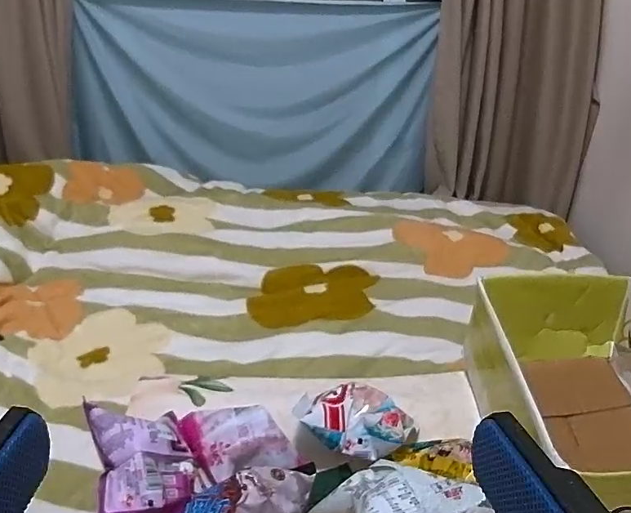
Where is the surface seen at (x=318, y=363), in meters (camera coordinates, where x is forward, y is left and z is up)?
(0.945, -0.008, -0.204)

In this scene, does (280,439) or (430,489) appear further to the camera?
(280,439)

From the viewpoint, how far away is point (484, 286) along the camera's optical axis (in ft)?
2.092

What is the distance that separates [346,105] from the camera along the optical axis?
1703mm

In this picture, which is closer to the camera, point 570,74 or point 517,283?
point 517,283

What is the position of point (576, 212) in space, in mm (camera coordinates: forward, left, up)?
(1697, -979, 169)

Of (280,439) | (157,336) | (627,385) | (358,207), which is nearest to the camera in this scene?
(280,439)

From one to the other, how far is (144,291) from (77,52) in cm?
102.4

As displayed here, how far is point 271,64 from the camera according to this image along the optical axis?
63.73 inches

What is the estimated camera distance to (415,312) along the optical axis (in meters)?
1.109

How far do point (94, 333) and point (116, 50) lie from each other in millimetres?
1092

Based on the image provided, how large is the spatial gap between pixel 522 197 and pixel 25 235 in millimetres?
1693

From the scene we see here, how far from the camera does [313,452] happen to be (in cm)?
53.7

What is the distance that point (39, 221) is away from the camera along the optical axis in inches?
47.41

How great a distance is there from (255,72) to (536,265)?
1.087m

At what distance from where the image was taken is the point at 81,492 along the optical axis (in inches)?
26.63

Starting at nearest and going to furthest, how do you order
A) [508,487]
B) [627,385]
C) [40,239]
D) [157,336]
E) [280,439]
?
[508,487] → [280,439] → [627,385] → [157,336] → [40,239]

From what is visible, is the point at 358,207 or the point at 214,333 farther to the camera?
the point at 358,207

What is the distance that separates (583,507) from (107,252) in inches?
49.23

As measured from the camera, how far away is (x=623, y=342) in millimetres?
646

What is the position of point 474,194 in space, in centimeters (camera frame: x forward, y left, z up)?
(184.3, -60.8, 23.6)

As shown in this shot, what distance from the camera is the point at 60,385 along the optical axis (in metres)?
0.847

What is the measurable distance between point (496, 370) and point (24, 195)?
1.248 m
